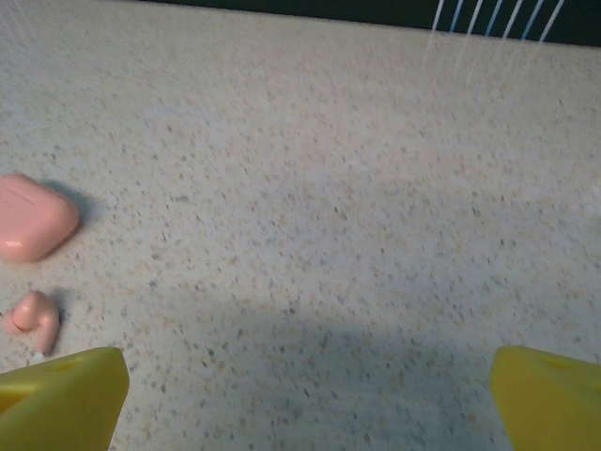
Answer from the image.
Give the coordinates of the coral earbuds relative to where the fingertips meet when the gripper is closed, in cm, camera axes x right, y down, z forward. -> -12.5, 0.8, 7.6
